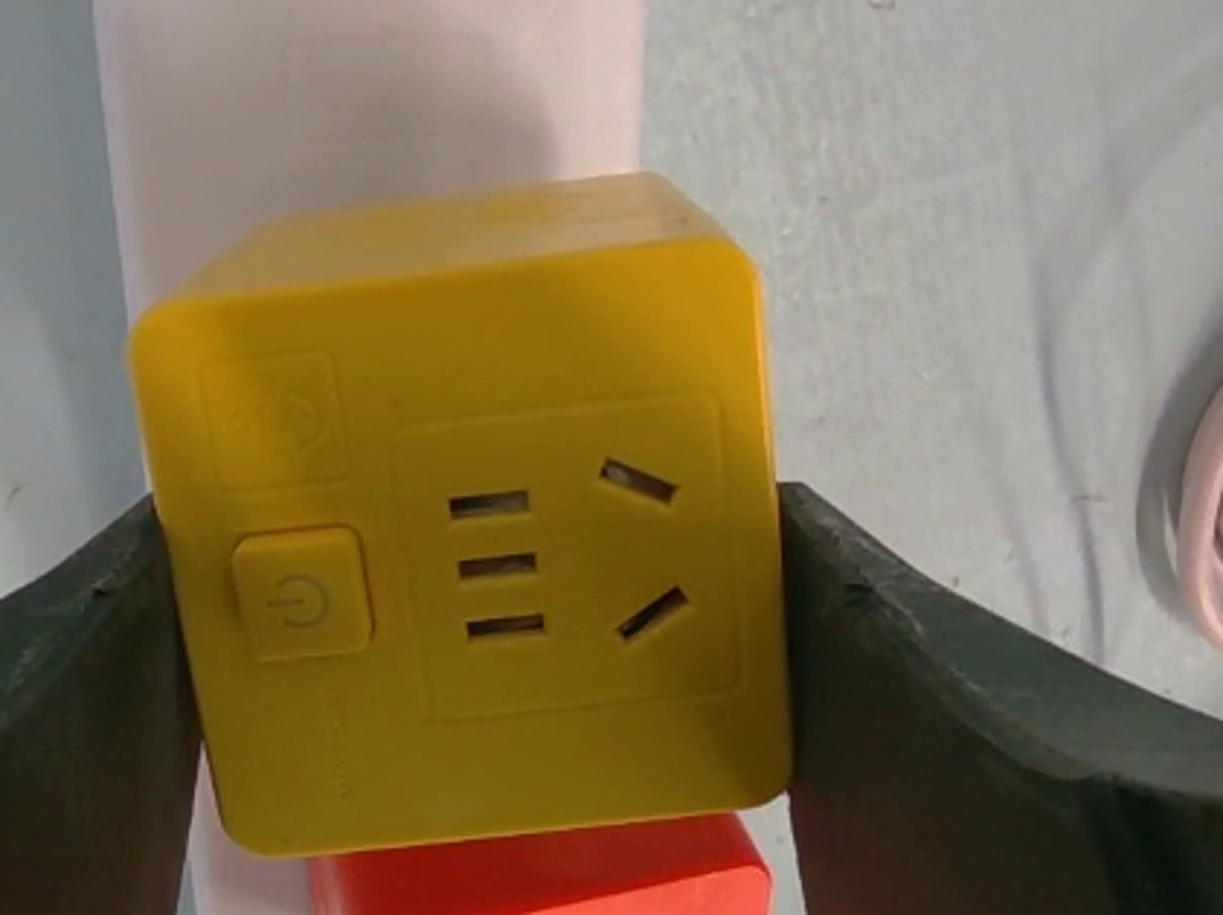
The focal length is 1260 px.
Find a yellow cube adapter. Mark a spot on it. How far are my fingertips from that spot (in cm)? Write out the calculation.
Where the fingertips would meet: at (503, 508), depth ≈ 14.9 cm
Yellow cube adapter: at (451, 376), depth ≈ 11.2 cm
Forward = object depth - fingertip depth = 11.2 - 14.9 = -3.7 cm
Right of the fingertips ≈ -0.4 cm
Down from the fingertips ≈ -1.6 cm
Distance = √(forward² + right² + down²) = √((-3.7)² + (-0.4)² + (-1.6)²) = 4.1 cm
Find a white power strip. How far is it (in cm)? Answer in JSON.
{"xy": [332, 76], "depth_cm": 17.5}
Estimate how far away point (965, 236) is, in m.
0.246
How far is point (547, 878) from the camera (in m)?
0.167
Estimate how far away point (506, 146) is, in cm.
18.4
